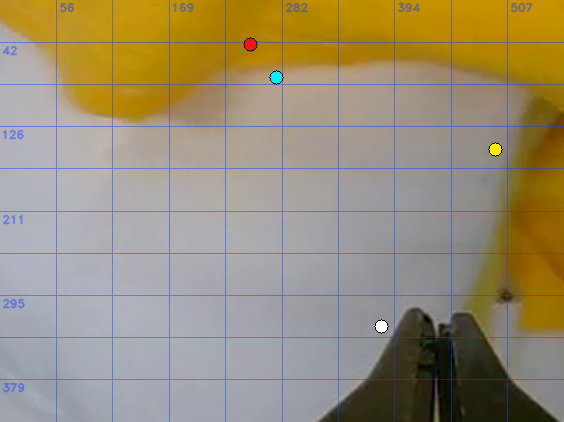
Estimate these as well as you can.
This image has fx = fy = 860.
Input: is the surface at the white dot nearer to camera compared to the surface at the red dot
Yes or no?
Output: no
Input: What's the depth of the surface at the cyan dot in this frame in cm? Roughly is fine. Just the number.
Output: 22
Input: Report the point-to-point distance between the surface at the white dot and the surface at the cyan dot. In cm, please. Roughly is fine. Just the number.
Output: 7
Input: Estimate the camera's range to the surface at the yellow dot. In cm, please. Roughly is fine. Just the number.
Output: 20
